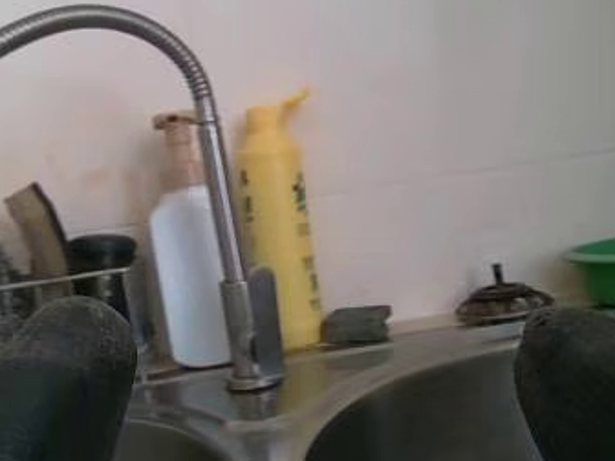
the surface at [163, 355] vs the surface at [187, 428] farther: surface at [163, 355]
foreground pick, the surface at [440, 399] vs the surface at [156, 321]: surface at [440, 399]
Distance (the surface at [17, 192], the surface at [112, 171]) (inches): 3.4
camera depth of the surface at [17, 192] (inches): 21.9
range the surface at [156, 321] to the surface at [244, 75] (inches): 8.5
the surface at [244, 75] depth (from camera) (inches): 24.7
